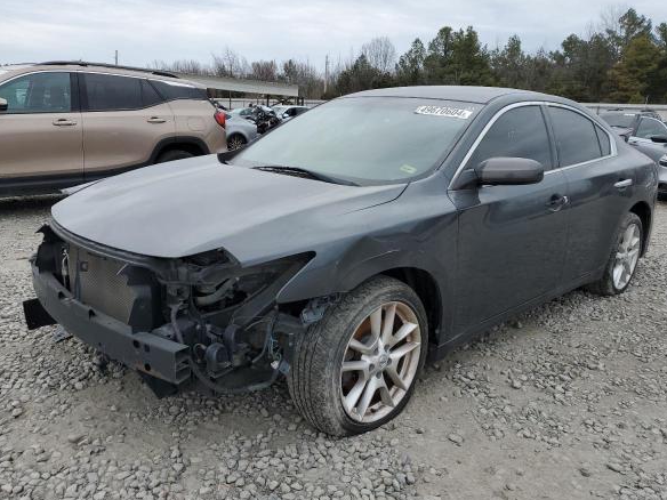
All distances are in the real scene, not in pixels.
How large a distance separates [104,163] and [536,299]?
5609 millimetres

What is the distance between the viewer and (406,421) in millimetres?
2879

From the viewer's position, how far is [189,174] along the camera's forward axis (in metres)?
3.36

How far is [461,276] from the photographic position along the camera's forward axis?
302cm

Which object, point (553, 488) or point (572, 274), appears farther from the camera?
point (572, 274)

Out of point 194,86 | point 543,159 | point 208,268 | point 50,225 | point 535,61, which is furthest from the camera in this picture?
point 535,61

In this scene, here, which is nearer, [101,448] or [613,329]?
[101,448]

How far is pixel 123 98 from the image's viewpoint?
7.35m

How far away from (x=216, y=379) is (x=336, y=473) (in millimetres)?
672

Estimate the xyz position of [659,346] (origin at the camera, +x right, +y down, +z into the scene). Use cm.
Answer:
(228, 67, 392)

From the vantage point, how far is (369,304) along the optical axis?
2.58 metres

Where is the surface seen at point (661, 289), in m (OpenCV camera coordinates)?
(3.00, 0.36, 5.12)

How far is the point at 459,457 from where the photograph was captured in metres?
2.62

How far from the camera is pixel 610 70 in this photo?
5226 centimetres

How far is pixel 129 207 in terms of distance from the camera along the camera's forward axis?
278 cm

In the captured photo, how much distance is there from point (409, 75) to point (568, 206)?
63.6m

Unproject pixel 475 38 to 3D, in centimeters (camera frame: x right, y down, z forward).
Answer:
(1544, -2297, 6131)

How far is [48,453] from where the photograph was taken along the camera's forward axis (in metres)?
2.53

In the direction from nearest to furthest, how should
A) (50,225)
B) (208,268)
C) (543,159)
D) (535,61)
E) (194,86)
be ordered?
(208,268)
(50,225)
(543,159)
(194,86)
(535,61)

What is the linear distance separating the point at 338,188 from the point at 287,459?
1299 millimetres

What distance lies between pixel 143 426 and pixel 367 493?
113 centimetres

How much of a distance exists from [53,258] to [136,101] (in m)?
4.96

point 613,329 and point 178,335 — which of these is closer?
point 178,335
